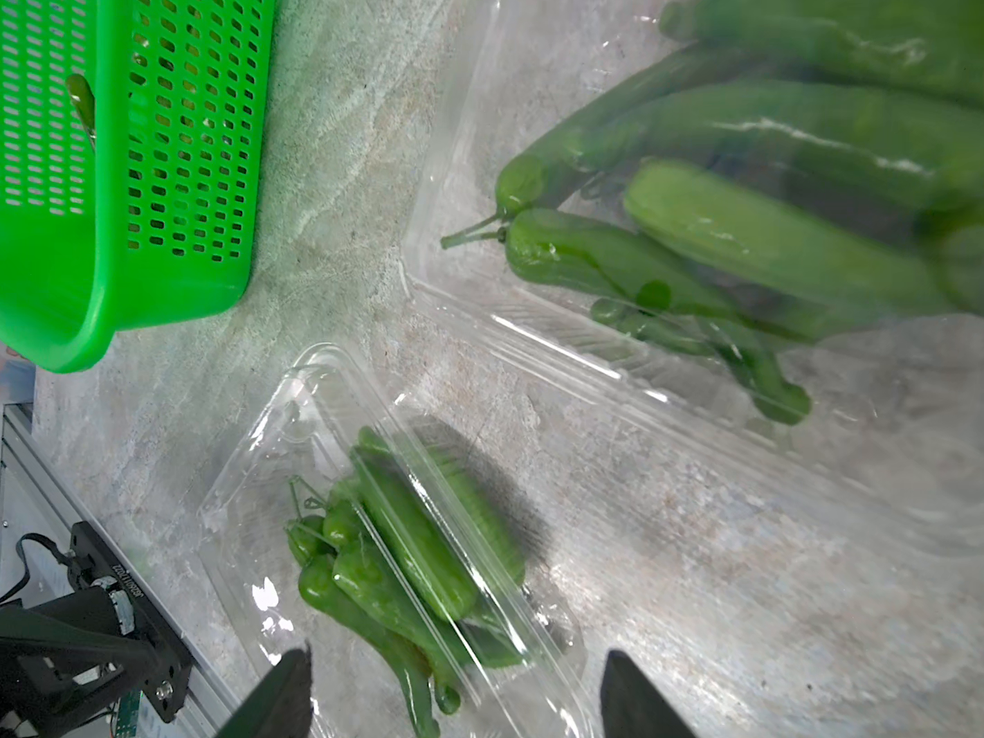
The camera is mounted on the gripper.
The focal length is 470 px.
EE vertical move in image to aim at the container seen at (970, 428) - Up.
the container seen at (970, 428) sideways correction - Right 150 mm.
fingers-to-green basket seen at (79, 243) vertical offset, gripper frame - Up 33 mm.
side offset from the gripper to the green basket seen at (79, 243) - Left 308 mm.
